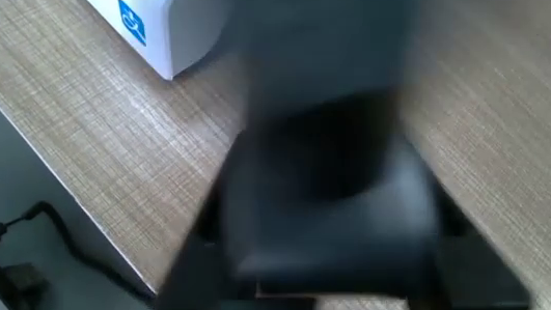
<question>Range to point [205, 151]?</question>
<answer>0.168 m</answer>
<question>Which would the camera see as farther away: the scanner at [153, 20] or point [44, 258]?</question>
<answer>point [44, 258]</answer>
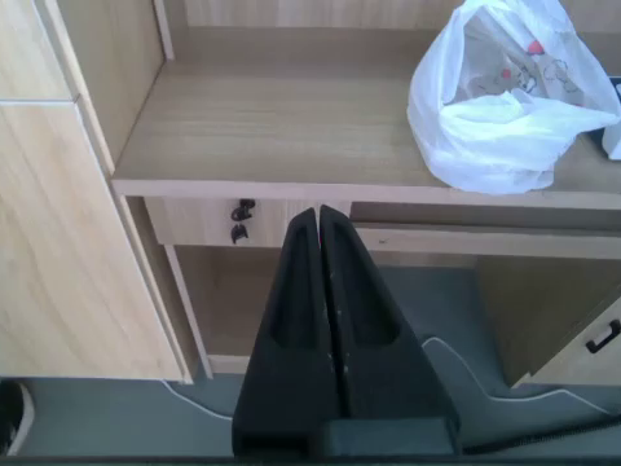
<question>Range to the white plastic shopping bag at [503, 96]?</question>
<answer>0.502 m</answer>
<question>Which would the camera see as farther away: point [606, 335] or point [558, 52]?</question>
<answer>point [606, 335]</answer>
